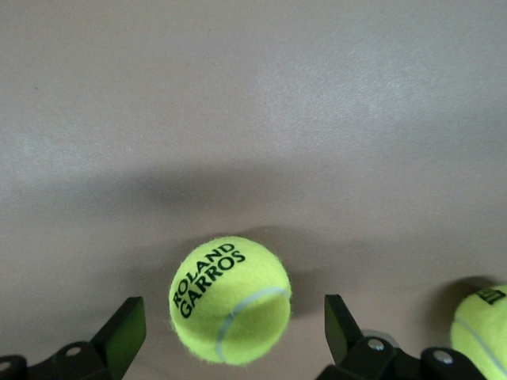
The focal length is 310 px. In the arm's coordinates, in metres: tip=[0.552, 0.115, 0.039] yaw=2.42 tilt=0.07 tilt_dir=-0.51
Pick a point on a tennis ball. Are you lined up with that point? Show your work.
Tennis ball: pixel (230, 290)
Where the gripper would land: (235, 302)
Offset right in the image: about 0.000 m
Offset up in the image: about 0.016 m
Image right, in the arm's axes = (cos(yaw), sin(yaw)) = (cos(2.42), sin(2.42)) = (-0.751, 0.661)
Image up, in the arm's axes = (-sin(yaw), cos(yaw)) = (-0.661, -0.751)
Move = offset right * image right + offset up * image up = 0.000 * (-0.751, 0.661) + 0.016 * (-0.661, -0.751) = (-0.011, -0.012) m
Goal = tip + move = (0.552, 0.115) + (-0.011, -0.012) = (0.541, 0.103) m
Length of the move = sqrt((-0.011)^2 + (-0.012)^2) = 0.016 m
Lined up (within 0.02 m)? 0.016 < 0.02, so yes
